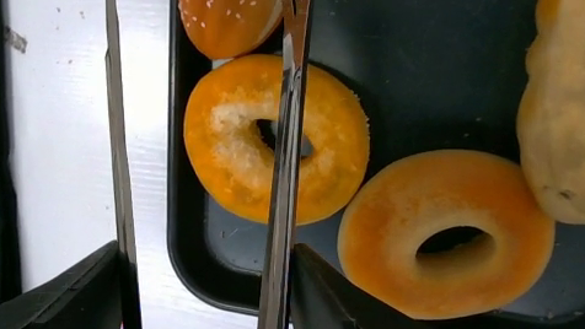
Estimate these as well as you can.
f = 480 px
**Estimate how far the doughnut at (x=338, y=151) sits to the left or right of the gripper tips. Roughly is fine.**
right 0.06 m

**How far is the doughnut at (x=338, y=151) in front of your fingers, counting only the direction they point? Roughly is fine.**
0.08 m

